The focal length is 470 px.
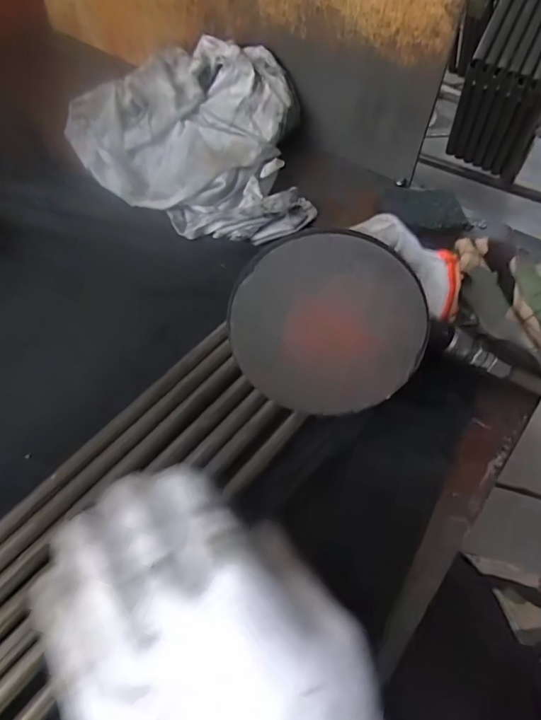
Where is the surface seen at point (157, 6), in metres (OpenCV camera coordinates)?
(-0.149, -0.466, 0.624)

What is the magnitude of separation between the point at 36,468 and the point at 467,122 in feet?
4.443

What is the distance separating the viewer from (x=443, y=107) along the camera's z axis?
2.119 metres

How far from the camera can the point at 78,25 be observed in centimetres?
71.5

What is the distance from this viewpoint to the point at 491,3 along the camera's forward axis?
1376mm

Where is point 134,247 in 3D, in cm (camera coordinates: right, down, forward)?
(-13.3, -11.0, 46.3)

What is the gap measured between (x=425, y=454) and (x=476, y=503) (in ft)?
0.149

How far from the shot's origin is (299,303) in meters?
0.285

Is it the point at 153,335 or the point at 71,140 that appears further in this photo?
the point at 71,140

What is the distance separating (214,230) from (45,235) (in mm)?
168

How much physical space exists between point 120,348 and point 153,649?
0.824 ft

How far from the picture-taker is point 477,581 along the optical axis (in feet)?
1.208

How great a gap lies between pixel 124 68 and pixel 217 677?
798 millimetres

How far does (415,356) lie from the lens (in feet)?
0.956

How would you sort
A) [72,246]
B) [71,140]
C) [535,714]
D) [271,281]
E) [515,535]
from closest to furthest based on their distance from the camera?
[271,281], [535,714], [72,246], [71,140], [515,535]

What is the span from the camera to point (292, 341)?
0.297 m

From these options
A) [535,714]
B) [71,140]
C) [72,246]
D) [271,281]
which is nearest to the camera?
[271,281]

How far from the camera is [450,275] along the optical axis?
0.369 meters

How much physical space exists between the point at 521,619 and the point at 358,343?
24.1 centimetres

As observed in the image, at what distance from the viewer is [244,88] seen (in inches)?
20.65

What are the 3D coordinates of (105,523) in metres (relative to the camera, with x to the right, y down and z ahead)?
(-0.078, 0.078, 0.226)

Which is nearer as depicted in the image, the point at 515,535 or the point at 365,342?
the point at 365,342

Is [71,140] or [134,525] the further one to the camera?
[71,140]
